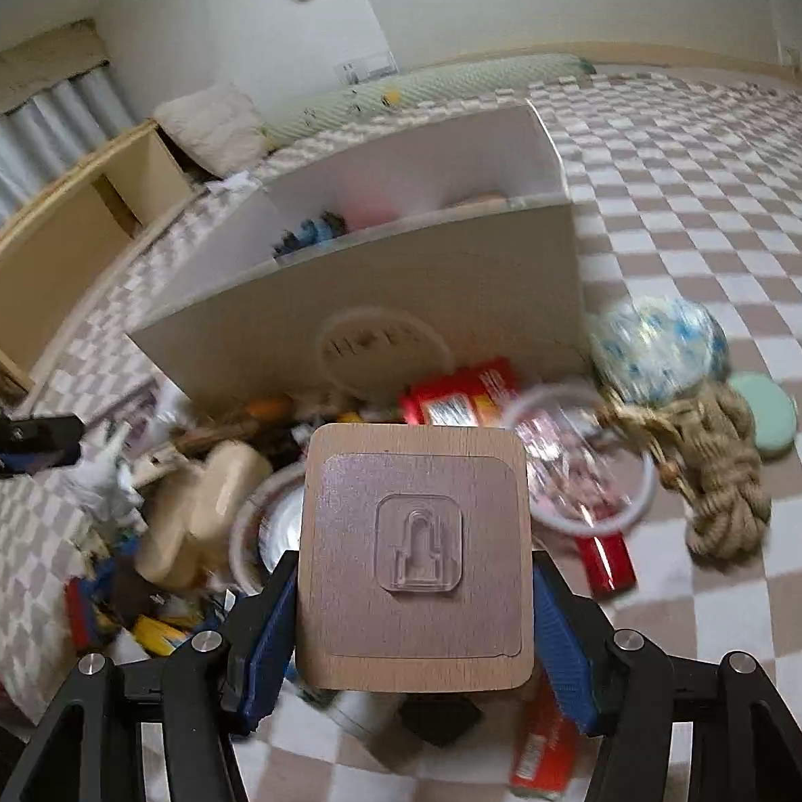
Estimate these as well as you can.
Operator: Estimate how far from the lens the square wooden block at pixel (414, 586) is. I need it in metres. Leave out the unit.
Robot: 0.099
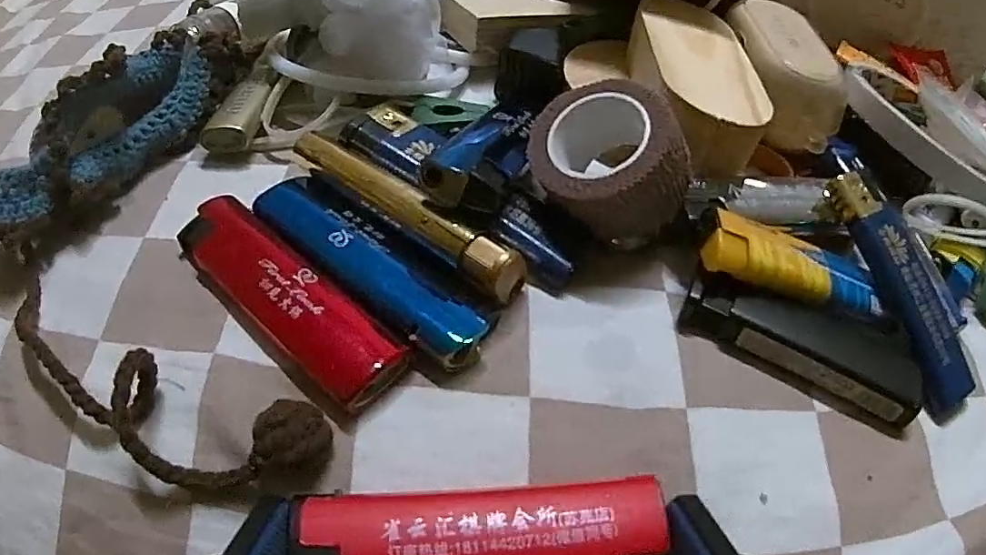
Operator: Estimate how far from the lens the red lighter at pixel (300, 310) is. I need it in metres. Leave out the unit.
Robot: 0.129
